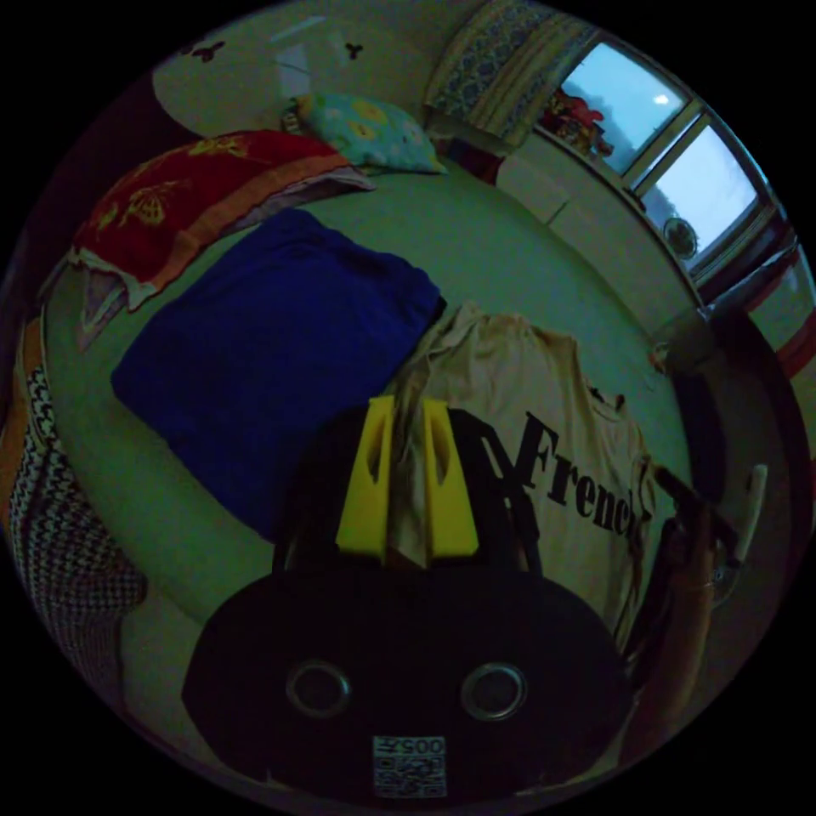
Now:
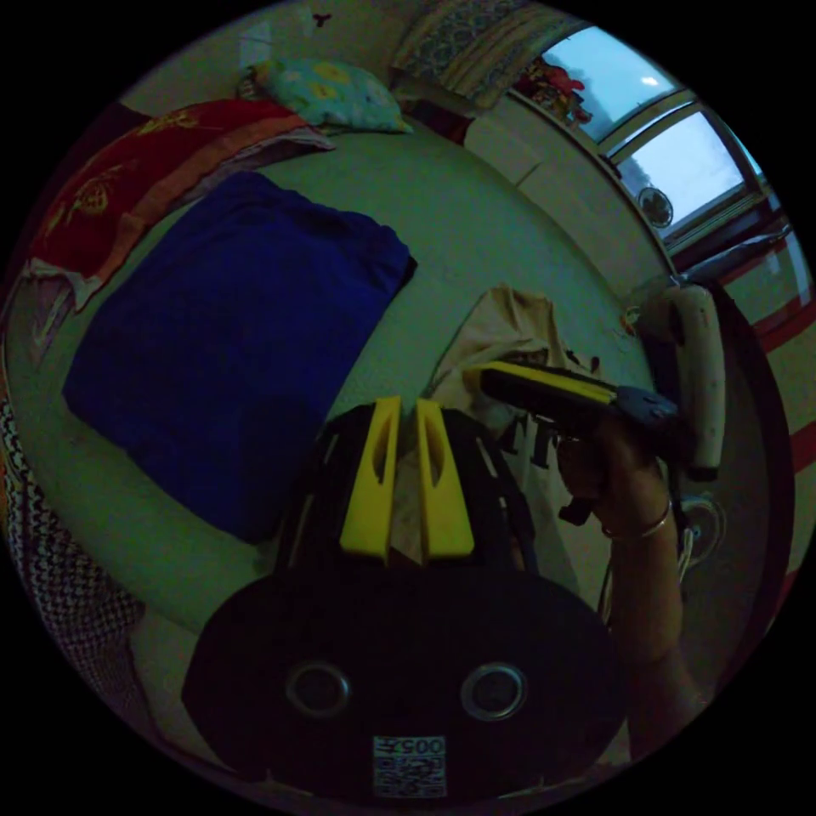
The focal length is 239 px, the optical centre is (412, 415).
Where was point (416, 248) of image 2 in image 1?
[446, 289]
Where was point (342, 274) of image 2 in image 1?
[377, 311]
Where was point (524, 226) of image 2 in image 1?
[552, 265]
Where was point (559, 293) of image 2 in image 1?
[586, 331]
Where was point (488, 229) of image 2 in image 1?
[516, 269]
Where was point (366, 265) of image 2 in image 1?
[399, 304]
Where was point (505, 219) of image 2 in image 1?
[534, 259]
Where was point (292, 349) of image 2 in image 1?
[330, 374]
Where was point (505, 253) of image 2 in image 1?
[532, 293]
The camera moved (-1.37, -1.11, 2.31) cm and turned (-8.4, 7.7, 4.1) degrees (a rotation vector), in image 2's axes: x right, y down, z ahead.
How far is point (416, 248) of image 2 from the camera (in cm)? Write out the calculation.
Same point in image 1: (446, 289)
Lens distortion: too large to triangulate
Depth by eye ≈ 35.0 cm
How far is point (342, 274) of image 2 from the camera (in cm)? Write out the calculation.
Same point in image 1: (377, 311)
Lens distortion: too large to triangulate
Depth by eye ≈ 24.5 cm
